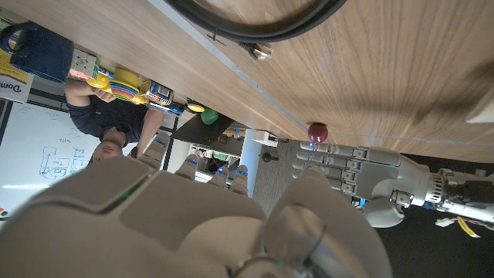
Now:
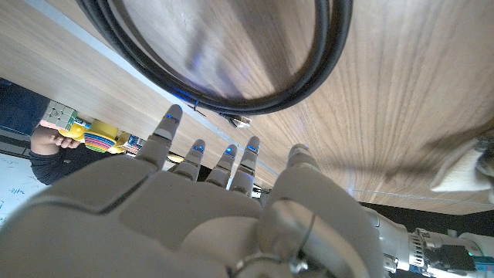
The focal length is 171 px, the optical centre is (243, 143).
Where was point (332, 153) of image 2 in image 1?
[358, 89]
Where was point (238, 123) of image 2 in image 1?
[258, 54]
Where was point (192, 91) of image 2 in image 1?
[210, 17]
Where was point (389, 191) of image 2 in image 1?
[415, 136]
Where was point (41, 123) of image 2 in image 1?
[70, 72]
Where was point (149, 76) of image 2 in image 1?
out of view
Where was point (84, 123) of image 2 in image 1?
[107, 73]
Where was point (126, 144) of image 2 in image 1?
[149, 92]
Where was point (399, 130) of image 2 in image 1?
[443, 52]
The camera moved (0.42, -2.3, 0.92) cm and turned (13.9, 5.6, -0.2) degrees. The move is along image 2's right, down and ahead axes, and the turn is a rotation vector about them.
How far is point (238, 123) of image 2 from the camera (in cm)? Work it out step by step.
Match in image 1: (258, 54)
Lens distortion: small, but non-square pixels can throw off triangulation
Depth by eye ≈ 21.6 cm
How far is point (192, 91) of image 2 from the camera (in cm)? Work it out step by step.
Match in image 1: (210, 17)
Lens distortion: small, but non-square pixels can throw off triangulation
Depth by eye ≈ 19.3 cm
